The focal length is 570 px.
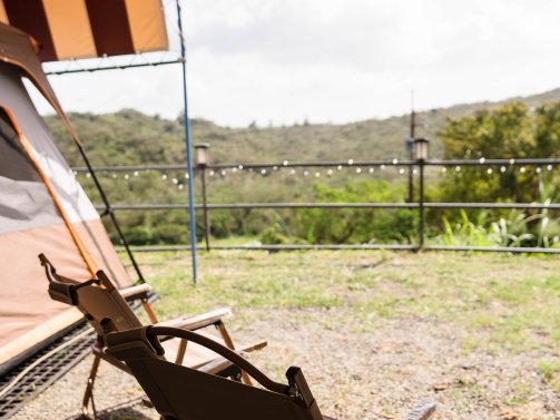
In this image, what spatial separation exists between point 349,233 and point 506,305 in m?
6.32

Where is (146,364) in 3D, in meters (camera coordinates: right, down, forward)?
(-0.35, 0.41, 1.51)

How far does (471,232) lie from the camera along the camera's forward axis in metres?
7.71

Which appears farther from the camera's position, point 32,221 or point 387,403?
point 32,221

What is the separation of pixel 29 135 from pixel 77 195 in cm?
59

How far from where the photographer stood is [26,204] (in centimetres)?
385

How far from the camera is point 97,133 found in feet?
74.6

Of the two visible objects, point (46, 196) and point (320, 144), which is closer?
point (46, 196)

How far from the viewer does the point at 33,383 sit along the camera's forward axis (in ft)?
10.4

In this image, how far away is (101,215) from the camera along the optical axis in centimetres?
490

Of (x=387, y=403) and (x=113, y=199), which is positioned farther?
(x=113, y=199)

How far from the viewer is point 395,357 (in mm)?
3365

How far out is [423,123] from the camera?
2728cm

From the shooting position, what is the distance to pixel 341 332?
12.6ft

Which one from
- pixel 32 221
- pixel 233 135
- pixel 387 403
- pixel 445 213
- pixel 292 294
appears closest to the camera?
pixel 387 403

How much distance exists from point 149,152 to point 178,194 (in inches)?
200

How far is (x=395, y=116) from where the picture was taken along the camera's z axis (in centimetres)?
3114

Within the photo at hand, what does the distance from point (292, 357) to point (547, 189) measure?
25.3 ft

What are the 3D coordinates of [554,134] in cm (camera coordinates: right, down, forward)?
(679, -185, 1377)

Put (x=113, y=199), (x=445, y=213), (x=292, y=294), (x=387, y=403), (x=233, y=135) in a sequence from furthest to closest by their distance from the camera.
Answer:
(x=233, y=135), (x=113, y=199), (x=445, y=213), (x=292, y=294), (x=387, y=403)

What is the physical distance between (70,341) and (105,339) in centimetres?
256

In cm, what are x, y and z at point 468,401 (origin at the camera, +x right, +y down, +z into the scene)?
(94, 96, 276)

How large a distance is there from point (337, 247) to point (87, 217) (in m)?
3.24
